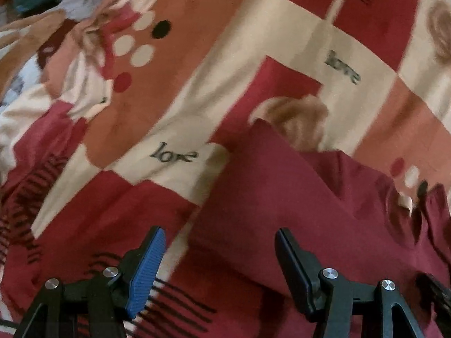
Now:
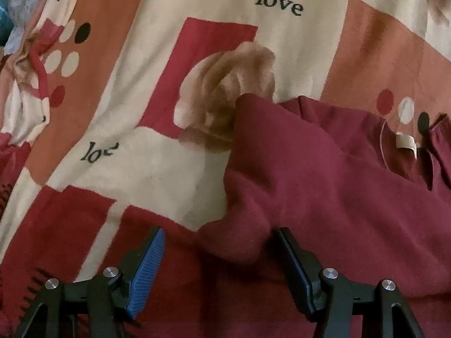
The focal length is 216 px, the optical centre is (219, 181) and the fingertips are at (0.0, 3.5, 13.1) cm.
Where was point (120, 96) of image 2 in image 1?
[194, 108]
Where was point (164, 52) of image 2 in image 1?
[241, 81]
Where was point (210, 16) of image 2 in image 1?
[285, 61]
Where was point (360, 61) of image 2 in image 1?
[387, 132]
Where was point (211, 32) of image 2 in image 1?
[283, 76]
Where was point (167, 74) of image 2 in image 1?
[240, 102]
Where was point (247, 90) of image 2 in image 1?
[302, 137]
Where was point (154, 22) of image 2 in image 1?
[238, 49]
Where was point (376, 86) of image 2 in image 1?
[394, 153]
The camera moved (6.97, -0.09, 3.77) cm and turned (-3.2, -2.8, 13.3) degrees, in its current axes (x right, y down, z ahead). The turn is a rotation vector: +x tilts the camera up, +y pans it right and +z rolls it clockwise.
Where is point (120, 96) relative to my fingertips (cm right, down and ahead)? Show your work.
In image 1: (194, 108)
Lens distortion: too large to triangulate
Depth by eye ~ 20.8 cm
Right of the camera ~ -11.0 cm
Down from the camera ~ -9.4 cm
Offset = (right, down, depth) - fingertips = (-11.0, -9.4, 20.8) - (0.0, 3.5, 13.1) = (-11.0, -12.9, 7.7) cm
Between the fingers? no
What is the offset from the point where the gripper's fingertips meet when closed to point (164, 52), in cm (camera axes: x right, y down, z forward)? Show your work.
In image 1: (241, 81)
Lens distortion: too large to triangulate
Depth by eye ~ 20.3 cm
Right of the camera ~ -6.1 cm
Down from the camera ~ -14.4 cm
Offset = (right, down, depth) - fingertips = (-6.1, -14.4, 20.3) - (0.0, 3.5, 13.1) = (-6.1, -17.9, 7.2) cm
Between the fingers? no
